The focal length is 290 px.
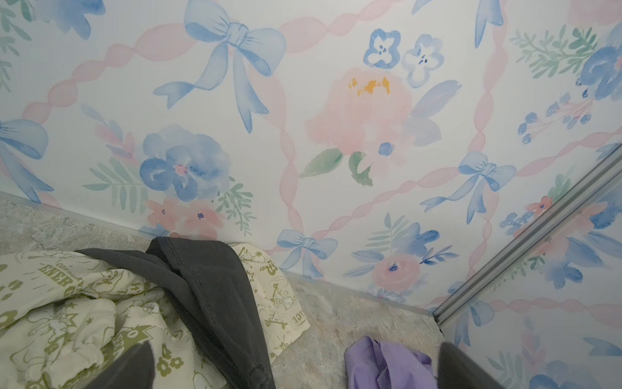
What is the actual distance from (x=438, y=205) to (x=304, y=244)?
12.30 inches

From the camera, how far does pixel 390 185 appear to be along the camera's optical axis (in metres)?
0.619

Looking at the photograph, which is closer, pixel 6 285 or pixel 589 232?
pixel 6 285

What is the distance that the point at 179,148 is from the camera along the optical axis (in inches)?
19.04

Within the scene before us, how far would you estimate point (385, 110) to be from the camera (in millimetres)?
526

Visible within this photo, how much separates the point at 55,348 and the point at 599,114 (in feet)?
2.983

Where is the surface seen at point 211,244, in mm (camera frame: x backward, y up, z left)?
(-502, -82, 176)

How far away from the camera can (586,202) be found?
0.701 metres

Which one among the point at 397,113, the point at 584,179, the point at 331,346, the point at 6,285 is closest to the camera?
the point at 6,285

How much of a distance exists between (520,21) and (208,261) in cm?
61.4

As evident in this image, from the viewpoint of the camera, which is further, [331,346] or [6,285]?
[331,346]

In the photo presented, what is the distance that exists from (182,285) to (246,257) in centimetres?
21.7

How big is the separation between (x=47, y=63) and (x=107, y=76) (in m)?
0.074

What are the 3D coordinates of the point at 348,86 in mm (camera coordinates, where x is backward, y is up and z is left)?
(-489, 168, -61)

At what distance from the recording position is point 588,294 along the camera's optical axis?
65.8 centimetres

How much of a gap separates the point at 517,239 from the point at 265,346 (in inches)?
26.90

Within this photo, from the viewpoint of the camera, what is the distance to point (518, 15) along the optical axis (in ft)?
1.577

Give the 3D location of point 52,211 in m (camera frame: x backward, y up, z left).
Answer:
(-0.470, -0.027, 0.441)

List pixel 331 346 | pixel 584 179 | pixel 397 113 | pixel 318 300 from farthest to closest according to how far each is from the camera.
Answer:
pixel 584 179
pixel 318 300
pixel 331 346
pixel 397 113

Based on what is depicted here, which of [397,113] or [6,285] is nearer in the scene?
[6,285]

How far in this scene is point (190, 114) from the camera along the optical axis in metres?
0.458

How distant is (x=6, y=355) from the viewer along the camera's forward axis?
0.715 ft

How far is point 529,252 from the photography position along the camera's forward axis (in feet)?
2.530
